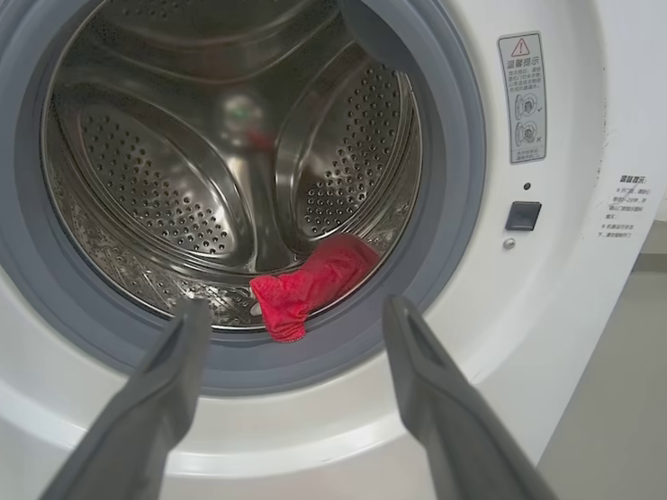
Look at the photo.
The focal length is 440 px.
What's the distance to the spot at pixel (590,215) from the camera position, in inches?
12.3 in
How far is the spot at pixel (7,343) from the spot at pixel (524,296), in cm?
38.6 cm
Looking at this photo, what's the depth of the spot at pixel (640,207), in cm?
31.6 cm
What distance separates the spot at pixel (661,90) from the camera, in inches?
10.9 in
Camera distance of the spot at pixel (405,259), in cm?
35.1 cm
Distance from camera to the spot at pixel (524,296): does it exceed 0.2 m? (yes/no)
yes
